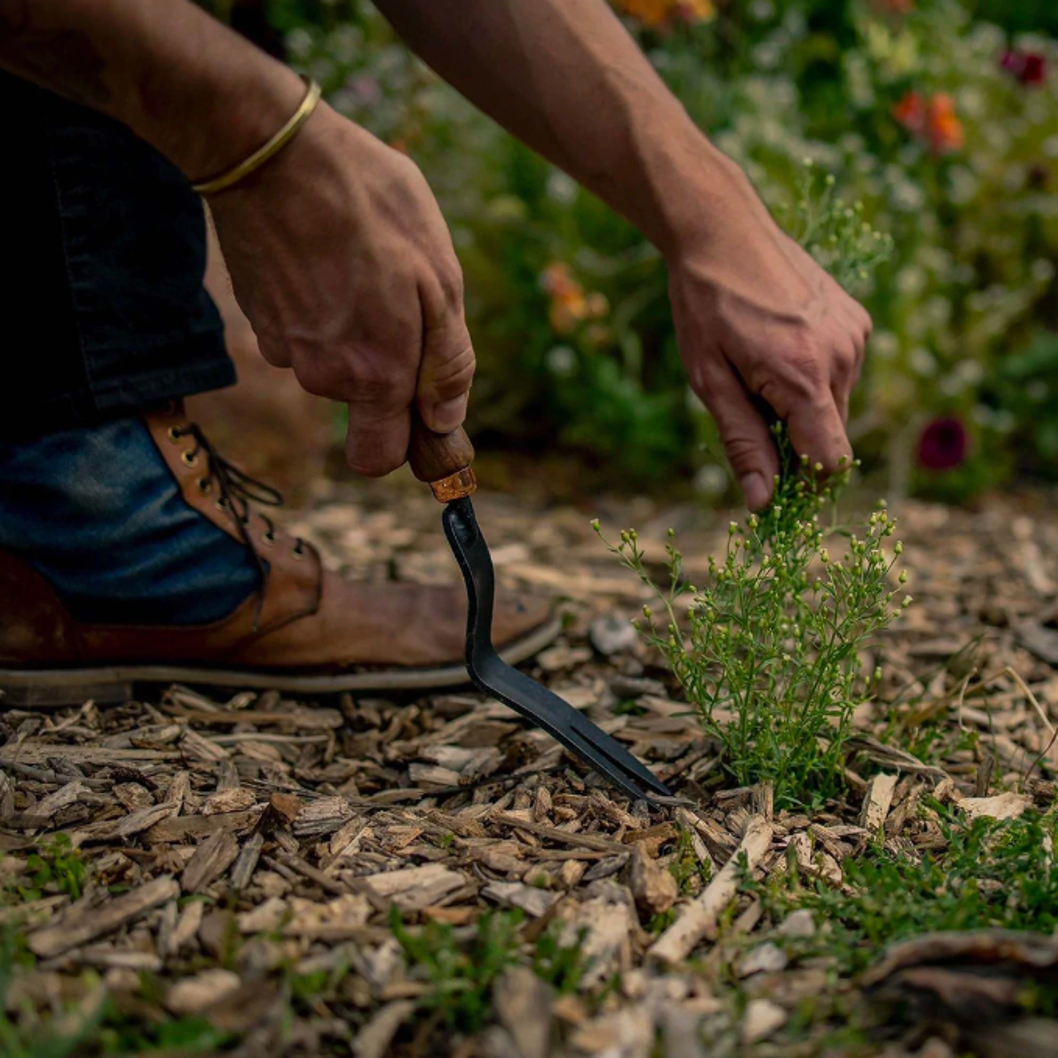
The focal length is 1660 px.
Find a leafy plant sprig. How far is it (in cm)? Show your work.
Position in the image: (779, 634)
Edge pixels: (776, 800), (782, 432)
Size in pixels = √((782 - 776)² + (800 - 432)²) = 368 px
Actual size ≈ 16.5 cm
Distance = focal length × actual size / size in pixels = 1660 × 16.5 / 368 = 74.4 cm
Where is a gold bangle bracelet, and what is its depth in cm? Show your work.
Position in the image: (267, 147)
Edge pixels: (200, 193), (320, 95)
Size in pixels = √((320 - 200)² + (193 - 95)²) = 155 px
Actual size ≈ 5.9 cm
Distance = focal length × actual size / size in pixels = 1660 × 5.9 / 155 = 63.2 cm
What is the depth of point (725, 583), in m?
0.740
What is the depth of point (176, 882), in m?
0.670
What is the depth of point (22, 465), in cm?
79.3
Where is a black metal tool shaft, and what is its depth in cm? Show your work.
Position in the image: (480, 599)
Edge pixels: (412, 424), (639, 798)
Size in pixels = √((639 - 412)² + (798 - 424)²) = 437 px
Actual size ≈ 20.0 cm
Distance = focal length × actual size / size in pixels = 1660 × 20.0 / 437 = 76.0 cm
